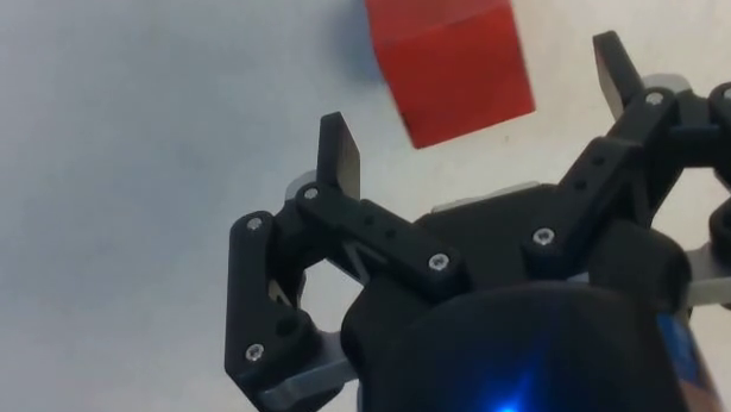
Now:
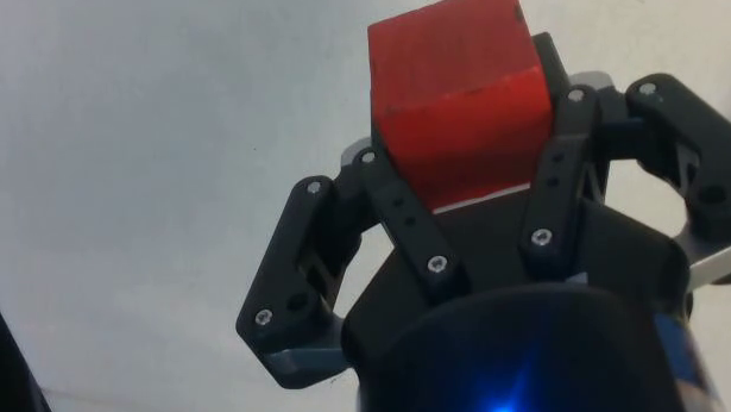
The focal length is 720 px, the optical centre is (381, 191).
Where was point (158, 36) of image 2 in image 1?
[102, 123]
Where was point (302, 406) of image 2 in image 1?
out of view
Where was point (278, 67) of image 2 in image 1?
[245, 154]
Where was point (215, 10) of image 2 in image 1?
[170, 94]
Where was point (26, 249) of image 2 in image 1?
out of view
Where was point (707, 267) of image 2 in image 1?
moved
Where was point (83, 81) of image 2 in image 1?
[14, 174]
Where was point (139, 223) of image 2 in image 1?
[86, 320]
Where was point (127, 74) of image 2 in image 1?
[66, 165]
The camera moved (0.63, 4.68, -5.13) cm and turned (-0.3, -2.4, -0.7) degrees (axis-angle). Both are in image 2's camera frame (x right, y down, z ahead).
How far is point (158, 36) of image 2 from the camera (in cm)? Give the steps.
Match in image 1: (102, 123)
Lens distortion: small
With the camera's turn undone = (102, 123) rotated by (0.3, 2.4, 0.7) degrees = (137, 117)
Shift in y = 117 - 36 = 81 px
Pixels from centre = 117 - 191 = -74 px
Depth = (focal length · move down - pixels from centre · move ahead) / shift = (720 · 4.68 - (-74) · (-5.13)) / 81 = (3369.6 - 379.62) / 81 = 2989.98 / 81 = 36.9 cm
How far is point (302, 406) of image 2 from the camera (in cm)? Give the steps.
Match in image 1: out of view, so can't triangulate
Estimated depth ≈ 61.5 cm
